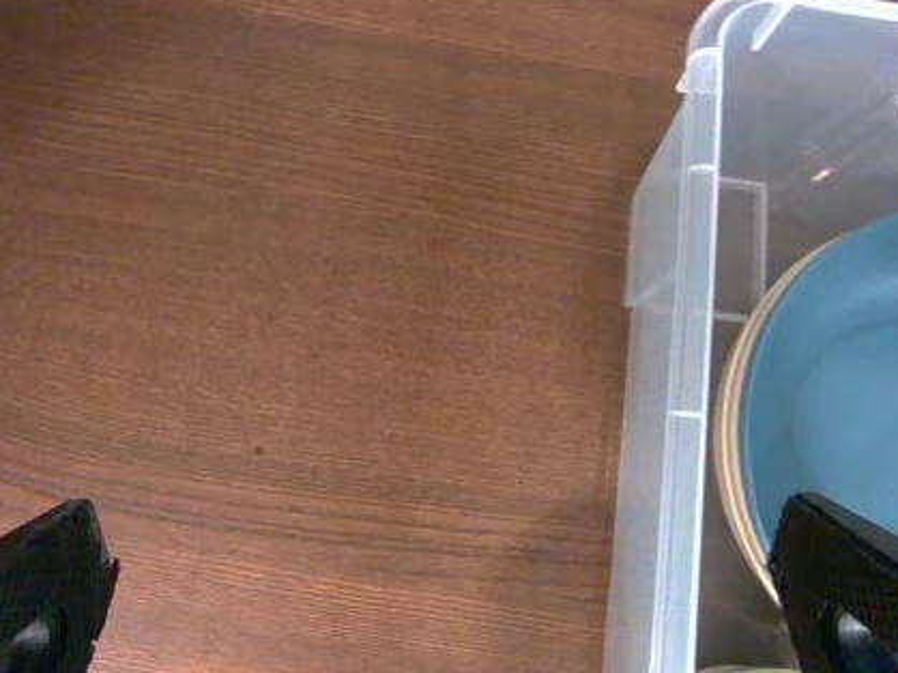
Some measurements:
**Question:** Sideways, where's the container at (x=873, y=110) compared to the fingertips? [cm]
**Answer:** 17.7 cm right, more or less.

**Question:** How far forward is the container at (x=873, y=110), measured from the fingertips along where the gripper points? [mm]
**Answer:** Around 220 mm to go.

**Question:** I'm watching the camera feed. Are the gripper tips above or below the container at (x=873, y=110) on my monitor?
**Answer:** The gripper tips appear below the container at (x=873, y=110) in the image.

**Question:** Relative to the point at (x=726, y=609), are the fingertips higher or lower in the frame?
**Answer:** The fingertips are higher in the frame.

